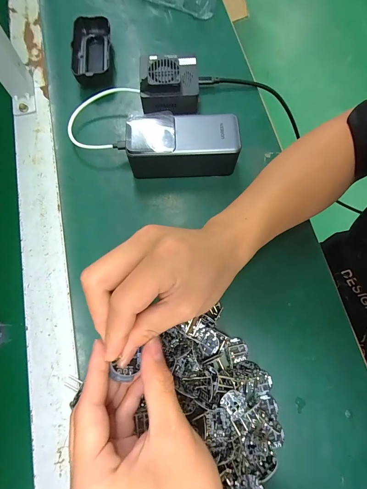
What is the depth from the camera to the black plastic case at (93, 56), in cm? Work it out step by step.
Edges: (90, 16), (90, 87)
Actual span parallel to the image plane: about 10.2 cm
Apparent span = 87 - 16 = 71 px
Focal length: about 260 px
Depth = focal length * actual span / apparent span = 260 * 10.2 / 71 = 37.4 cm
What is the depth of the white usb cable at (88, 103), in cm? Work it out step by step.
Edges: (71, 142), (139, 90)
Actual span parallel to the image plane: about 11.1 cm
Apparent span = sqrt((139 - 71)^2 + (142 - 90)^2) = 86 px
Depth = focal length * actual span / apparent span = 260 * 11.1 / 86 = 33.6 cm
